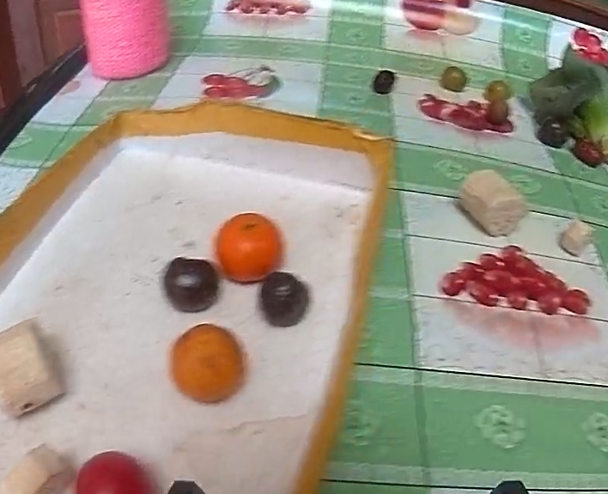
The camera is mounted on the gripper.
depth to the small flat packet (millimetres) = Not in this picture.
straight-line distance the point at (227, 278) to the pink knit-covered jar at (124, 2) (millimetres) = 286
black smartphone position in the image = Black smartphone not visible.
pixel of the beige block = (493, 202)
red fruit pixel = (111, 493)
